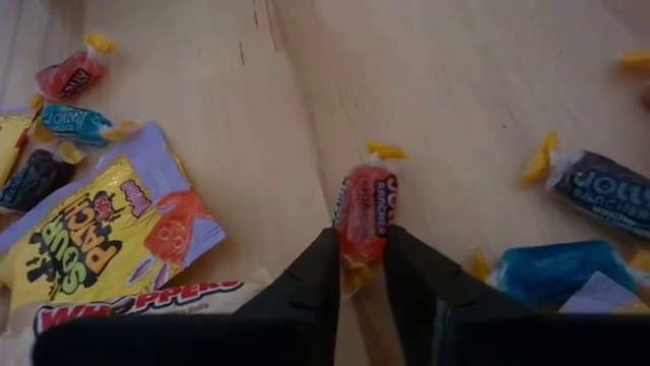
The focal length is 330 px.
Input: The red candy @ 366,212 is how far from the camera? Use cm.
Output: It's roughly 9.9 cm from the lens.
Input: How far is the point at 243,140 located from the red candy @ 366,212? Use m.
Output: Roughly 0.065 m in a straight line.
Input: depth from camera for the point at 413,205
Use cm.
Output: Somewhere near 11.2 cm.
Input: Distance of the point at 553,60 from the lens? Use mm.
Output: Estimated at 120 mm.
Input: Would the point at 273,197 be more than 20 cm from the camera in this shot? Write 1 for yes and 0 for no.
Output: 0
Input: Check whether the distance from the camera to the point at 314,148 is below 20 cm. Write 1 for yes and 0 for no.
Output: 1
